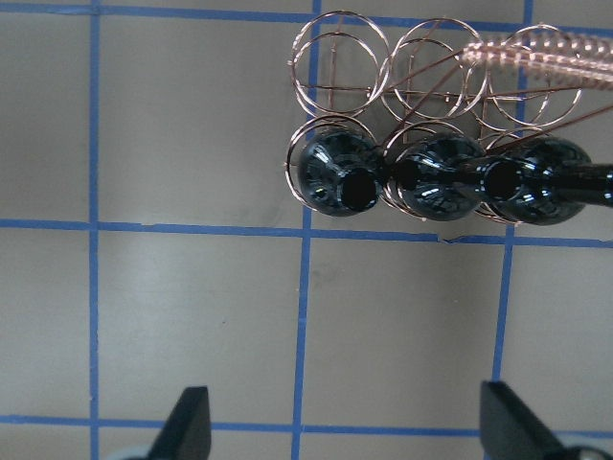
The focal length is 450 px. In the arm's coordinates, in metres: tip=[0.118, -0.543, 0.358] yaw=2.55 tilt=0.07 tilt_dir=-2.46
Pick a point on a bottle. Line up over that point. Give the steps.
Bottle: at (560, 181)
Going straight down, the gripper lands at: (313, 265)
Gap right in the picture ≈ 0.180 m
Gap up in the picture ≈ 0.082 m
Picture right, in the arm's axes = (cos(yaw), sin(yaw)) = (cos(2.55), sin(2.55)) = (-0.830, 0.558)
Picture up, in the arm's axes = (-sin(yaw), cos(yaw)) = (-0.558, -0.830)
Move = gap right · picture right + gap up · picture up = 0.180 · (-0.830, 0.558) + 0.082 · (-0.558, -0.830) = (-0.195, 0.032) m
Goal = tip + move = (0.118, -0.543) + (-0.195, 0.032) = (-0.077, -0.511) m
Distance to move = √((-0.195)² + 0.032²) = 0.198 m
Already lined up (within 0.02 m)? 0.198 ≥ 0.02, so no
